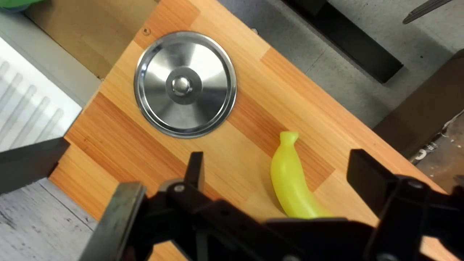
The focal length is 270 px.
The width across the metal lid works out to 10cm.
